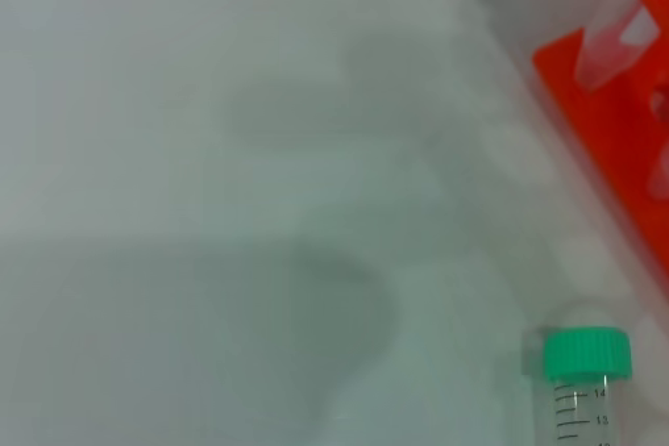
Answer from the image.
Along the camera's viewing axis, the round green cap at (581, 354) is 18.4 centimetres out.
